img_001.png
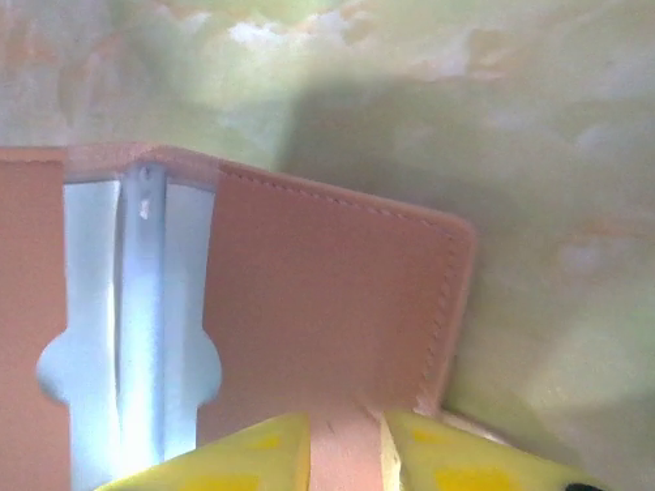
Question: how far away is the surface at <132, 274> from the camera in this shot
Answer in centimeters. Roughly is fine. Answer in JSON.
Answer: {"answer_cm": 12}

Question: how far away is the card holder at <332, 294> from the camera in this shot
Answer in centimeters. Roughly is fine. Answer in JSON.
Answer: {"answer_cm": 10}

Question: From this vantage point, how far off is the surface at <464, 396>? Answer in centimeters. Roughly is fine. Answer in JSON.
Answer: {"answer_cm": 10}

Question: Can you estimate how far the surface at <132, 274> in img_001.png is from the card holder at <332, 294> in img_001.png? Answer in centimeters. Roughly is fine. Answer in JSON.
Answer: {"answer_cm": 5}

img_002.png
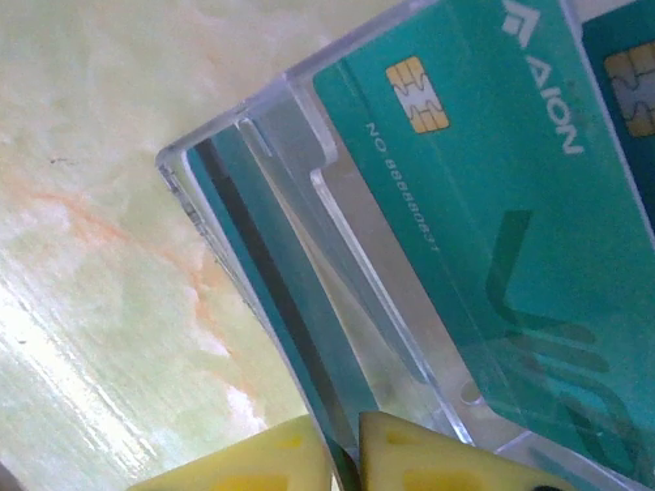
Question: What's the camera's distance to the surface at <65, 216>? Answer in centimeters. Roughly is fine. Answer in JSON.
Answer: {"answer_cm": 12}

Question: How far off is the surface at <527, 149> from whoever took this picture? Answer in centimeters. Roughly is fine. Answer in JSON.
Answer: {"answer_cm": 6}

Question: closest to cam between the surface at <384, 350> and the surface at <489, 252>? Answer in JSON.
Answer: {"answer": "surface at <489, 252>"}

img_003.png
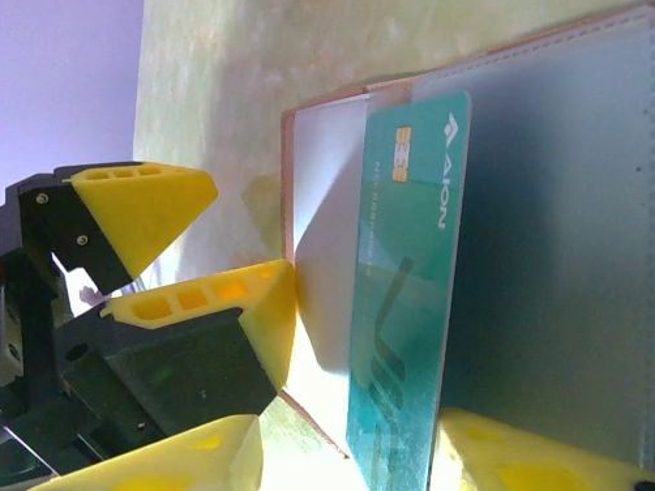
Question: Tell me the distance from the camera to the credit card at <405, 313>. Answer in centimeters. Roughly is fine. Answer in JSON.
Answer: {"answer_cm": 10}

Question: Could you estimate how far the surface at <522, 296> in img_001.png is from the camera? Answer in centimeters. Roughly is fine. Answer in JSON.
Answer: {"answer_cm": 10}

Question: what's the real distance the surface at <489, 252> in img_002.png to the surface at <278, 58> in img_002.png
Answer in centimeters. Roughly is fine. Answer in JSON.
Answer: {"answer_cm": 7}

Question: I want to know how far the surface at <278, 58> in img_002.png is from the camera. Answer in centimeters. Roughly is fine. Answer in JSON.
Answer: {"answer_cm": 12}

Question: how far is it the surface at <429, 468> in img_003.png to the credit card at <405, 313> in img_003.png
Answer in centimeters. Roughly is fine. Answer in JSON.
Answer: {"answer_cm": 3}

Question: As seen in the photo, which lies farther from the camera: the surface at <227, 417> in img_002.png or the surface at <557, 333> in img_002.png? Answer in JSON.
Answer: {"answer": "surface at <227, 417> in img_002.png"}

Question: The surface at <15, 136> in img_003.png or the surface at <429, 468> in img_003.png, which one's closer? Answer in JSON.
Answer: {"answer": "surface at <429, 468> in img_003.png"}

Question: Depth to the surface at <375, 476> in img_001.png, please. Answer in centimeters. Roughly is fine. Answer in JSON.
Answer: {"answer_cm": 10}

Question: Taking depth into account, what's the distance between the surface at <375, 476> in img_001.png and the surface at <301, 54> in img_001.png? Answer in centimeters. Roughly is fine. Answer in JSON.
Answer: {"answer_cm": 9}

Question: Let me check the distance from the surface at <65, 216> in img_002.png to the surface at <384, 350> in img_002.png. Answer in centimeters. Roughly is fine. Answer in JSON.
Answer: {"answer_cm": 8}

